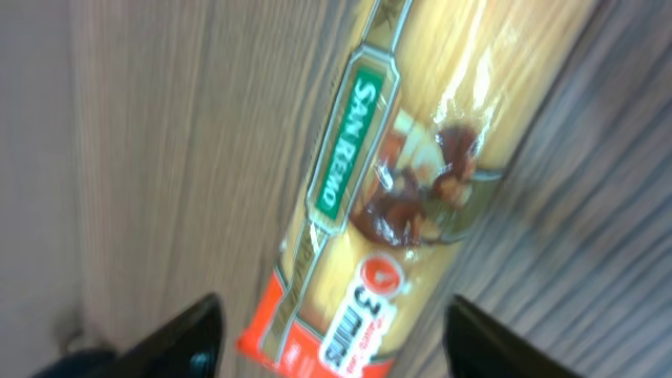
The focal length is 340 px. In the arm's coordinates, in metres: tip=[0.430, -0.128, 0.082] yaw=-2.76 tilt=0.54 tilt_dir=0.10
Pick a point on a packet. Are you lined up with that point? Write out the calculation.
Packet: at (454, 64)
Going straight down, the gripper lands at: (399, 240)
Gap right in the picture ≈ 0.015 m
Gap up in the picture ≈ 0.067 m
Picture right, in the arm's axes = (cos(yaw), sin(yaw)) = (cos(-2.76), sin(-2.76)) = (-0.928, -0.372)
Picture up, in the arm's axes = (-sin(yaw), cos(yaw)) = (0.372, -0.928)
Move = gap right × picture right + gap up × picture up = 0.015 × (-0.928, -0.372) + 0.067 × (0.372, -0.928) = (0.011, -0.068) m
New position = tip + move = (0.430, -0.128) + (0.011, -0.068) = (0.441, -0.196) m
Length of the move = √(0.011² + (-0.068)²) = 0.069 m
Lined up (within 0.02 m)? 0.069 ≥ 0.02, so no
